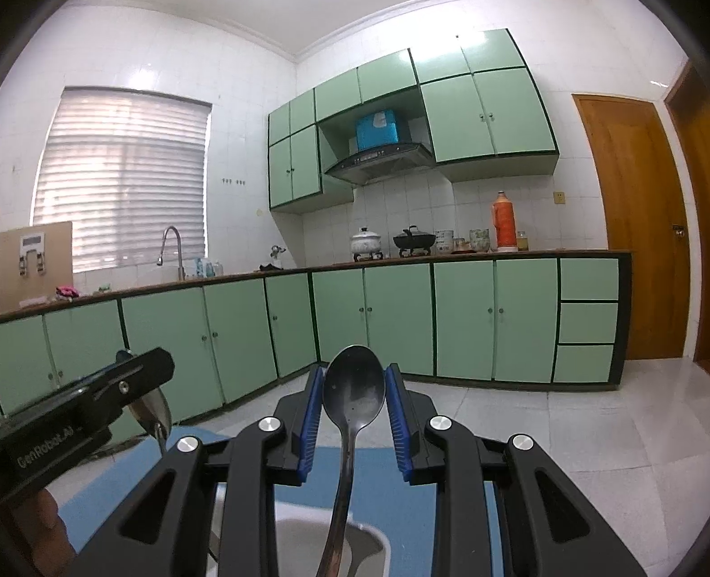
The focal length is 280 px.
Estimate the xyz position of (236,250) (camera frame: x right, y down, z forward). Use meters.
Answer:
(-0.980, -0.325, 2.139)

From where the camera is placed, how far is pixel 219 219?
6.577 feet

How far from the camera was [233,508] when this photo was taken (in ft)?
0.14

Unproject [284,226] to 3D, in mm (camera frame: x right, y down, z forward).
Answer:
(-688, -606, 2605)

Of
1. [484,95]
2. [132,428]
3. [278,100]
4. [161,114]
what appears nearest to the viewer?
[132,428]

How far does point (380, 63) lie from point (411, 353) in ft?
7.15

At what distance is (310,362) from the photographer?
2076 mm

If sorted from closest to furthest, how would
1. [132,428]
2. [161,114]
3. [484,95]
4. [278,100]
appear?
[132,428]
[484,95]
[161,114]
[278,100]

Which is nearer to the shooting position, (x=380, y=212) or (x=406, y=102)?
(x=406, y=102)

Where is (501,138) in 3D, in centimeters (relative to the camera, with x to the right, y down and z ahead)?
(86.1, -89.9, 129.5)

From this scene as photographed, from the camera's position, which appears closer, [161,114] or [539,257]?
[539,257]

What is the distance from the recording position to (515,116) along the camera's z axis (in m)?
1.21

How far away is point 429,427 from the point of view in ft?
0.24

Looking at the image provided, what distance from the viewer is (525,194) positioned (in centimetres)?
164.1

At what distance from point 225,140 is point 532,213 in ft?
8.38

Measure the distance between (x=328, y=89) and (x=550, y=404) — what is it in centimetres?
275.7

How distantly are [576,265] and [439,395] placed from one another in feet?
3.49

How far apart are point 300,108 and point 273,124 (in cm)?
38.6

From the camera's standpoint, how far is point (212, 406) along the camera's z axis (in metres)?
1.32

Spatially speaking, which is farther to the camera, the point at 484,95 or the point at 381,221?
the point at 381,221

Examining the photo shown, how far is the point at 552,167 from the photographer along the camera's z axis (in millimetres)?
1355

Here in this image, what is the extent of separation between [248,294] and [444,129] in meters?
1.61

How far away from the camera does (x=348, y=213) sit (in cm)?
250.5
